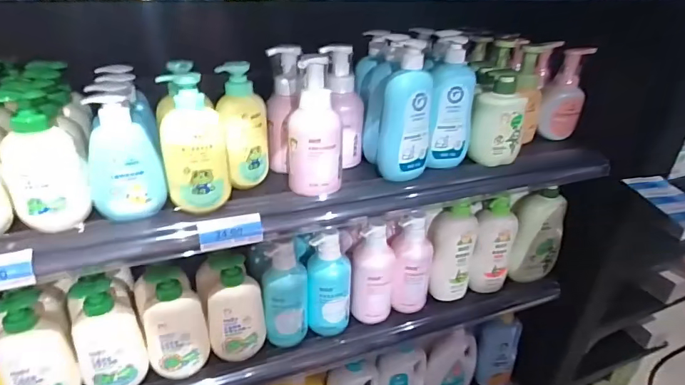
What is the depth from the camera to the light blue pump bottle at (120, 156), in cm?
51.9
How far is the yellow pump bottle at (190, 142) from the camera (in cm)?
53.5
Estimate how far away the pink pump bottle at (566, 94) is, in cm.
81.8
